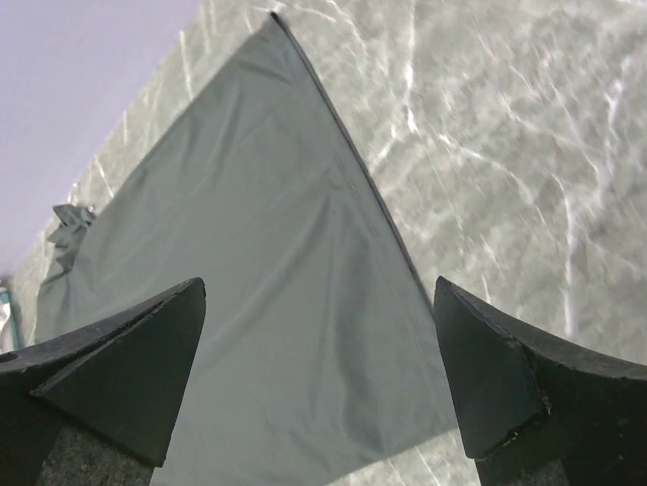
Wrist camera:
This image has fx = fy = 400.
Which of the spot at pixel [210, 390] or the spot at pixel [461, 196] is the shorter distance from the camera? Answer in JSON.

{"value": "spot at pixel [461, 196]"}

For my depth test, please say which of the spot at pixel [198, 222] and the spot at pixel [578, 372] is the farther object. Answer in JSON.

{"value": "spot at pixel [198, 222]"}

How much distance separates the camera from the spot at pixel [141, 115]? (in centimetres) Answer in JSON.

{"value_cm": 56.3}

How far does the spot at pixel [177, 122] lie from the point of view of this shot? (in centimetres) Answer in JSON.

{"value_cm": 50.0}

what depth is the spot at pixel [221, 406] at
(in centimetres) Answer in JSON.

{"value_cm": 37.0}

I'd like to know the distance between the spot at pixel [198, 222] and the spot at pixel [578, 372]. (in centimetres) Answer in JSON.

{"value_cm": 42.1}

